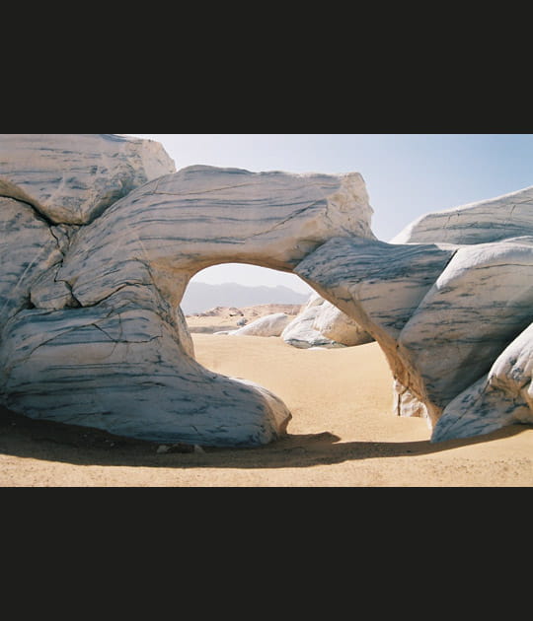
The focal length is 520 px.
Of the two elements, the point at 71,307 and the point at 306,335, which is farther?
the point at 306,335

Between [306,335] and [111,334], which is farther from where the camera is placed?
[306,335]

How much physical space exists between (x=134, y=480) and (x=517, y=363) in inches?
126

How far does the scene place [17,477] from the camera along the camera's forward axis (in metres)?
3.41

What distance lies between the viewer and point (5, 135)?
6.95m

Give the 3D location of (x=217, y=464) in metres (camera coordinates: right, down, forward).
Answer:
(-0.41, 1.28, 4.30)

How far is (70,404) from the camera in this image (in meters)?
5.93

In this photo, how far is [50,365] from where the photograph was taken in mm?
6000

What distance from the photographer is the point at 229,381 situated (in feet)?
21.6

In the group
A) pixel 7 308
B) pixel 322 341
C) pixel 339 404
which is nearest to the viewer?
pixel 7 308

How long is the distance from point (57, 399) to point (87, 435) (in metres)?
0.71

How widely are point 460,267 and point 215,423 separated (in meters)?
3.16

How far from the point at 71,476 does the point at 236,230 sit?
374 cm

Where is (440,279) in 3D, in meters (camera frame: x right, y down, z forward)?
(1.85, -0.33, 5.52)

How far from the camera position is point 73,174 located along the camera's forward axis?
6.93 metres

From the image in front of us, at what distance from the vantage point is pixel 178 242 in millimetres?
6504

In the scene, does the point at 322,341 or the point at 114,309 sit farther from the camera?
the point at 322,341

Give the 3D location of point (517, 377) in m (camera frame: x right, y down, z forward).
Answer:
(2.10, 0.56, 4.33)

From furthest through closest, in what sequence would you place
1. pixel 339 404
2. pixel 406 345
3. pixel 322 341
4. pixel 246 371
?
pixel 322 341, pixel 246 371, pixel 339 404, pixel 406 345

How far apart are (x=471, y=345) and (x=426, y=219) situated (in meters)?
7.67

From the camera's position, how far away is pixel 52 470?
146 inches

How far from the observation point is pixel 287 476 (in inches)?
139

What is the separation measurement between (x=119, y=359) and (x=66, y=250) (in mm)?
1883
